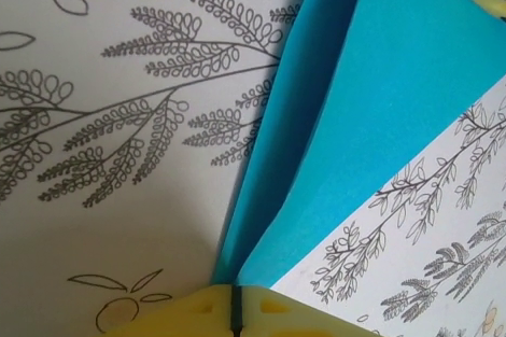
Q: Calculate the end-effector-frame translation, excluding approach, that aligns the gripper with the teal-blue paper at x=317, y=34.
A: 0.017 meters to the right, 0.055 meters up.
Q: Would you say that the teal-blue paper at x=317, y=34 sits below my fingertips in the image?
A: No.
